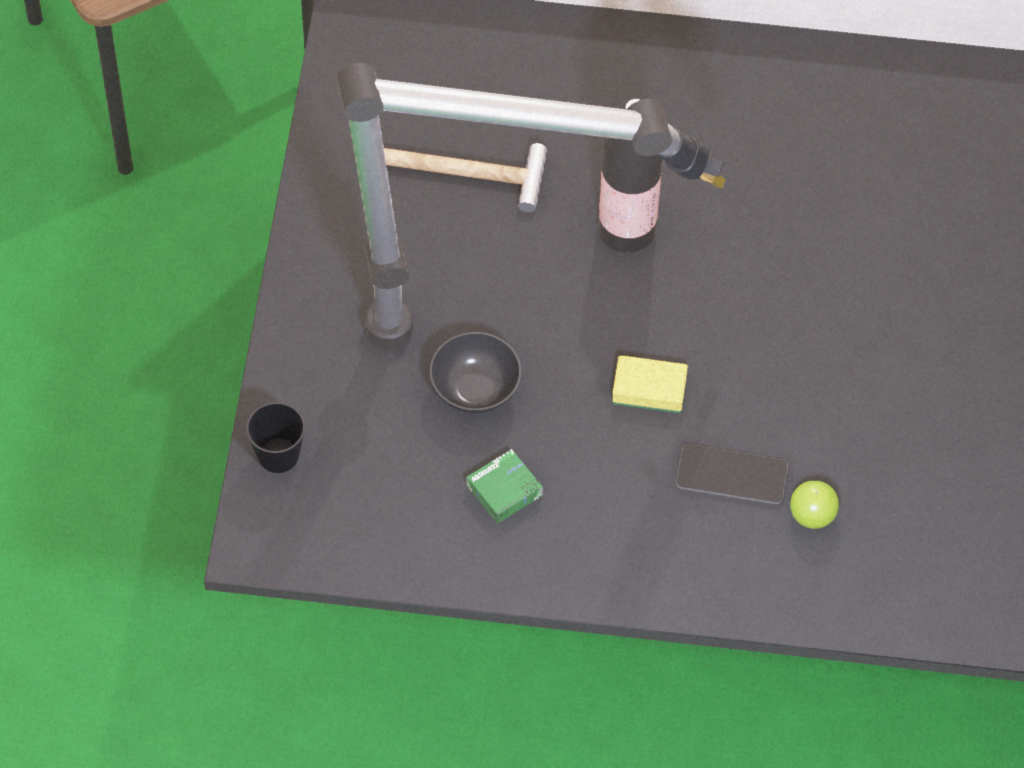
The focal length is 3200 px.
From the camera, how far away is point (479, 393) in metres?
4.70

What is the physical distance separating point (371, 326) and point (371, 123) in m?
0.52

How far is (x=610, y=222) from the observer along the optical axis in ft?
15.70

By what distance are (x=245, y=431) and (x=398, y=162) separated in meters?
0.51

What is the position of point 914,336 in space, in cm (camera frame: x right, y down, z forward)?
(60.0, -7.1, 476.7)

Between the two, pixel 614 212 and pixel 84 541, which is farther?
pixel 84 541

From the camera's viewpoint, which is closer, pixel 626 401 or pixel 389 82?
pixel 389 82

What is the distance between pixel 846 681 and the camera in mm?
5203

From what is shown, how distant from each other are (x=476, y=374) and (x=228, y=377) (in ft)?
2.89

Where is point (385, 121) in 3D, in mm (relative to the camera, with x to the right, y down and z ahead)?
(-196, -407, 4958)

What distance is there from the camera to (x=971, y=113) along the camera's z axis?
4979mm

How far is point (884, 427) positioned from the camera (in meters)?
4.68

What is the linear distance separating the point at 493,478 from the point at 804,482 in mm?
452

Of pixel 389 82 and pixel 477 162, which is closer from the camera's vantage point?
pixel 389 82

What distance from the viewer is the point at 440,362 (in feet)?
15.41

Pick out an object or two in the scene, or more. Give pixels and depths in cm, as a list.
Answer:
- cup [276, 435]: 465.2 cm
- sponge [649, 384]: 467.9 cm

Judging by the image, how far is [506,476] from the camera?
4.60m

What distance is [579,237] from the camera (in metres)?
4.85
